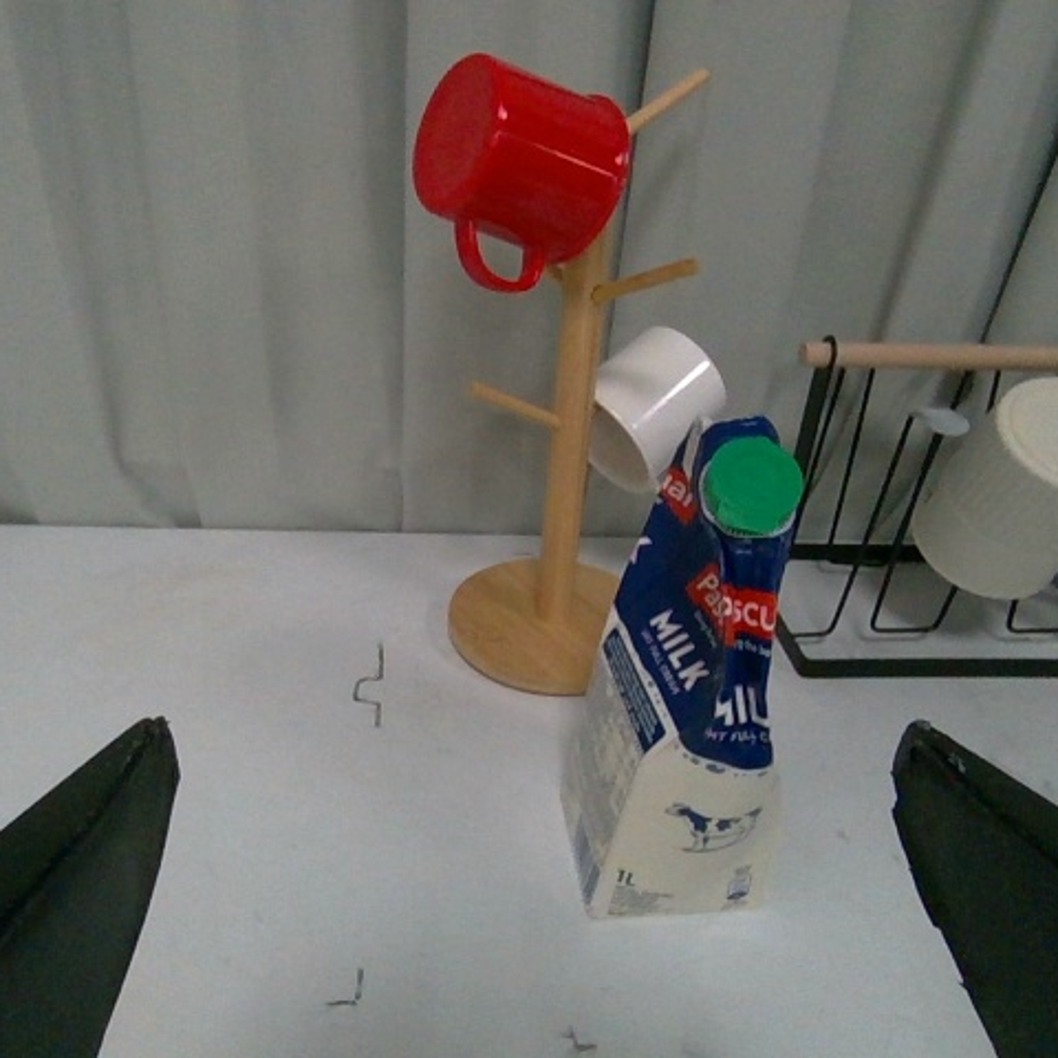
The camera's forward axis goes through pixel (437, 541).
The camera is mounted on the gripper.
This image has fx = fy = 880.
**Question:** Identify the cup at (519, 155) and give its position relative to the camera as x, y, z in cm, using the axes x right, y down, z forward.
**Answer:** (3.3, -15.8, 35.7)

